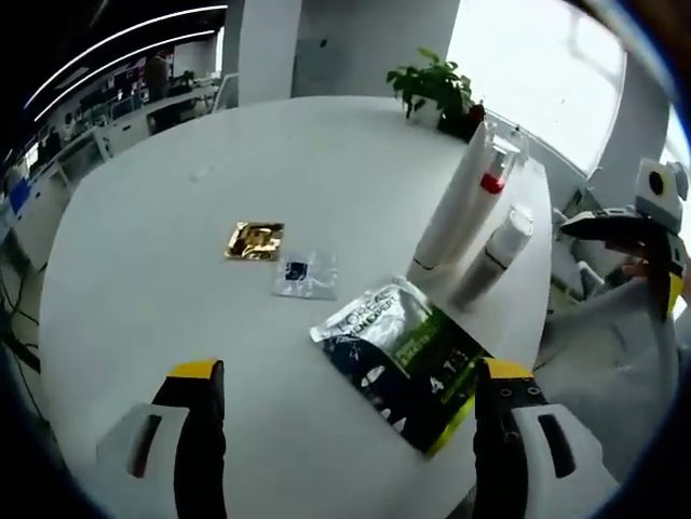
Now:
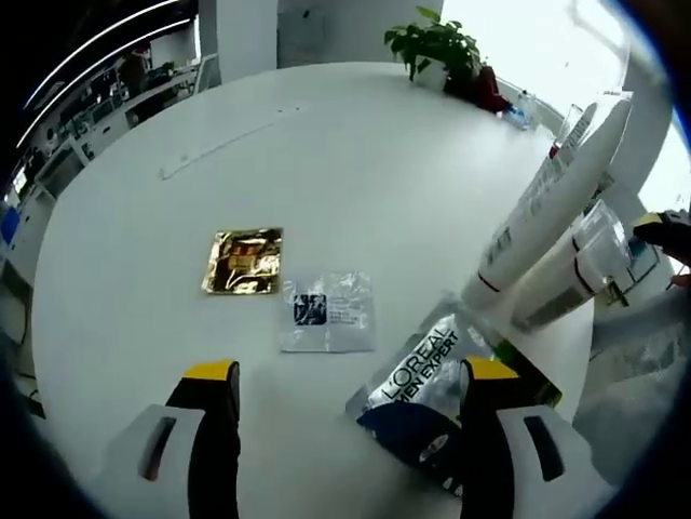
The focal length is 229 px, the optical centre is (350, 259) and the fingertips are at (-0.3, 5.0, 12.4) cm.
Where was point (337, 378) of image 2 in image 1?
[307, 314]
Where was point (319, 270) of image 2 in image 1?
[307, 250]
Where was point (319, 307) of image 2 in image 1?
[302, 271]
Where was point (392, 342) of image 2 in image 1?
[348, 296]
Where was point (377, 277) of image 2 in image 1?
[344, 258]
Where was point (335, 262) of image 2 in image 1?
[321, 246]
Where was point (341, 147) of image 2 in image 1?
[335, 172]
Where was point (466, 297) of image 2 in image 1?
[409, 276]
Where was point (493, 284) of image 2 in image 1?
[424, 264]
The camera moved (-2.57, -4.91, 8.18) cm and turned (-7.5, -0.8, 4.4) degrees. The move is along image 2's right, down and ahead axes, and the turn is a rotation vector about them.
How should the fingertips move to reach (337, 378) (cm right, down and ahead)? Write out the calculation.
In image 1: (307, 314)
Lens distortion: too large to triangulate
Estimated depth: about 13.2 cm
Right of the camera: about -0.8 cm
Down from the camera: about 7.6 cm
From the fingertips = (right, down, depth) - fingertips = (-0.8, 7.6, 13.2) - (-0.3, 5.0, 12.4) = (-0.5, 2.6, 0.8) cm
Between the fingers? no
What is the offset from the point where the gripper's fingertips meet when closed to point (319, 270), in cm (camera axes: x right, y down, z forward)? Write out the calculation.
In image 1: (307, 250)
Lens distortion: small
With the camera's turn undone = (307, 250) rotated by (7.5, 0.8, -4.4) degrees = (308, 223)
Shift in y = 223 - 270 = -47 px
Pixels from centre = 223 - 259 = -36 px
Depth = (focal length * move down - pixels from centre * move ahead) / shift = (229 * (-4.91) - (-36) * 8.18) / (-47) = (-1124.39 - (-294.48)) / (-47) = -829.91 / (-47) = 17.7 cm
Right of the camera = (x - centre x) * depth / focal length = (319 - 350) * 17.7 / 229 = -2.4 cm
Down from the camera = (y - centre y) * depth / focal length = (270 - 259) * 17.7 / 229 = 0.9 cm
From the fingertips = (right, down, depth) - fingertips = (-2.4, 0.9, 17.7) - (-0.3, 5.0, 12.4) = (-2.1, -4.1, 5.3) cm
Between the fingers? no
